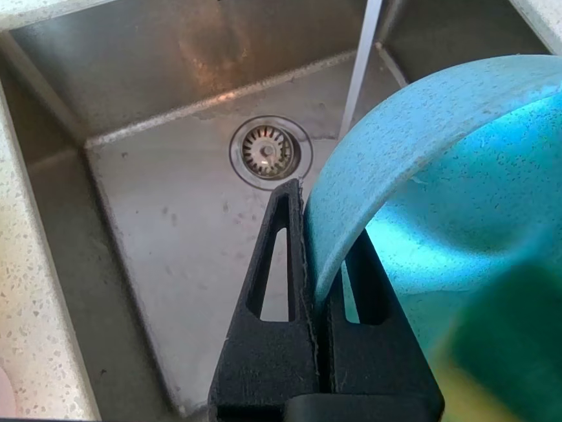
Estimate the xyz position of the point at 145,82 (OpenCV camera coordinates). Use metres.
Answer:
(-0.175, -0.164, 0.524)

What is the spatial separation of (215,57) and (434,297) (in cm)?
46.2

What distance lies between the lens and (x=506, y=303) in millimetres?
182

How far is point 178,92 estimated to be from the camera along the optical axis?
0.571m

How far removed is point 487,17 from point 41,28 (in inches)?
18.93

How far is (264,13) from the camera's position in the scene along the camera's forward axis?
523mm

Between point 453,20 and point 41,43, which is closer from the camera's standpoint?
point 41,43

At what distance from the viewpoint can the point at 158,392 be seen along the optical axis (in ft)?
1.453

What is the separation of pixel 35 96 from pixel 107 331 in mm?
263

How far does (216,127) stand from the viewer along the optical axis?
0.617m

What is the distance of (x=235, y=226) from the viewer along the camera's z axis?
0.569 m

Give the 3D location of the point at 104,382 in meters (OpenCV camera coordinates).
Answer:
(-0.134, 0.129, 0.308)

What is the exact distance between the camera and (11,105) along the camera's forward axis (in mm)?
359

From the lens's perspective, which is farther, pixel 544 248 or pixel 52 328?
pixel 52 328

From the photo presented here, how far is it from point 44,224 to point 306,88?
457 mm

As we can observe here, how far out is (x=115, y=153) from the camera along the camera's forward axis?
576 millimetres

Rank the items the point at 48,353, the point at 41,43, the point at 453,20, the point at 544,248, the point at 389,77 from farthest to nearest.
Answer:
1. the point at 389,77
2. the point at 453,20
3. the point at 41,43
4. the point at 48,353
5. the point at 544,248

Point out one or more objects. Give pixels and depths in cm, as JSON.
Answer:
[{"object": "teal-blue bowl", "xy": [495, 189], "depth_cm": 16.9}, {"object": "drain", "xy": [269, 151], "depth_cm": 61.7}, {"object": "steel sink", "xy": [172, 234], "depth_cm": 55.1}]
